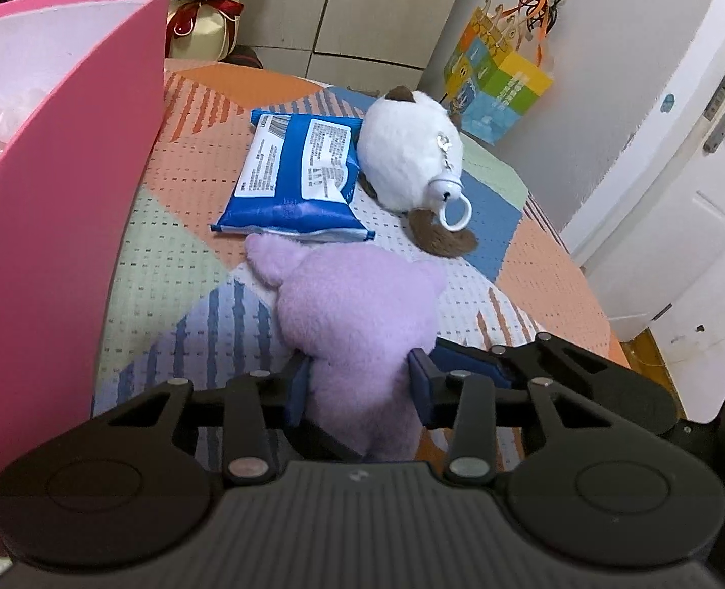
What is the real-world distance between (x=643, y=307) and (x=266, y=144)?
1312mm

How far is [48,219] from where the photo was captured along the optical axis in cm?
8.2

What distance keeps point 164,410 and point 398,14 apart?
1.033 metres

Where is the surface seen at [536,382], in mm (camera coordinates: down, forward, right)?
(25, 95, 48)

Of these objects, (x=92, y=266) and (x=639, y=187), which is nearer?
(x=92, y=266)

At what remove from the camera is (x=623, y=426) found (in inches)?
2.57

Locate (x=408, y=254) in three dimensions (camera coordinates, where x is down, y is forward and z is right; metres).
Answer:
(-0.025, 0.240, 0.030)

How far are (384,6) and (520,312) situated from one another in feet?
2.920

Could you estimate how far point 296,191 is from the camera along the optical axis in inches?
7.87

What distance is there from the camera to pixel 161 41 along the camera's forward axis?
0.177m

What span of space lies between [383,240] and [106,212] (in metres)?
0.164

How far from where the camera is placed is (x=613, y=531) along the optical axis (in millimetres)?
40

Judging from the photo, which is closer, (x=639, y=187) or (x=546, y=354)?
(x=546, y=354)

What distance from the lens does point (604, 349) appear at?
258 mm

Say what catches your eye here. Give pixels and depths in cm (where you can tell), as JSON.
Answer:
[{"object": "patchwork table", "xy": [529, 257], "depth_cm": 29.1}, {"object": "colourful gift bag", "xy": [499, 90], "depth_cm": 58.3}, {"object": "open pink box", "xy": [49, 211], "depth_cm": 8.3}, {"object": "purple plush", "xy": [357, 302], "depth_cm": 15.0}, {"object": "white door", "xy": [681, 186]}, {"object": "blue wipes pack", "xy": [302, 171], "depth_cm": 21.9}]

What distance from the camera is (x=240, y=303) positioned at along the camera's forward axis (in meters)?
0.181

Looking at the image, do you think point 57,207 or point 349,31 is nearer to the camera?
point 57,207

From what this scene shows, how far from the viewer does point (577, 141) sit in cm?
55.4
